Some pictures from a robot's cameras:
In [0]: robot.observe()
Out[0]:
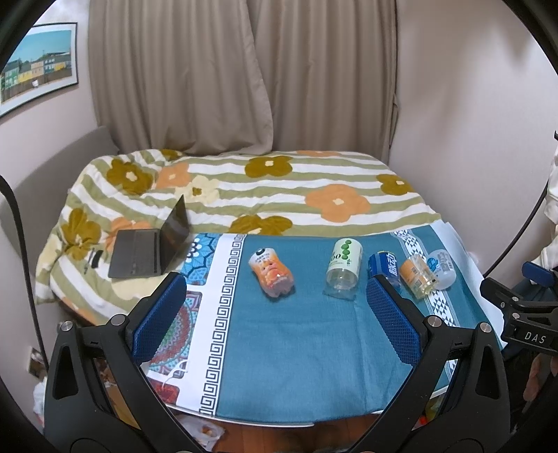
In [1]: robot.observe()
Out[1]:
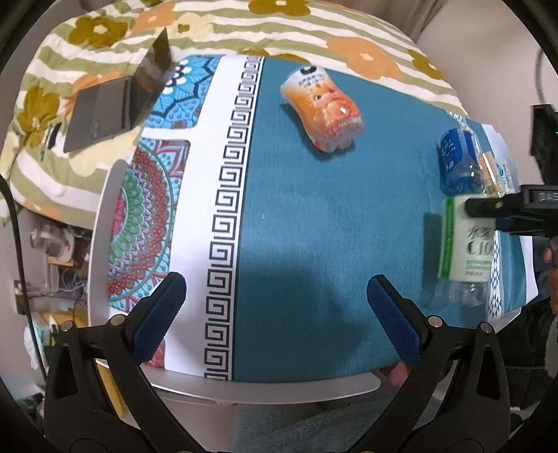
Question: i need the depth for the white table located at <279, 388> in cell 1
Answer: 14.3cm

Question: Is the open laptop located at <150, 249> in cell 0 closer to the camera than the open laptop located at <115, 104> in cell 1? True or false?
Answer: false

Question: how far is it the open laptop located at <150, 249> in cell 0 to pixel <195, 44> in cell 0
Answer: 120.1cm

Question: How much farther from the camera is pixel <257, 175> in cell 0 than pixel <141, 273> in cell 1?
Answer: 95.4cm

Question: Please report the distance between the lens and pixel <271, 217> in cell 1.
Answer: 19.7cm

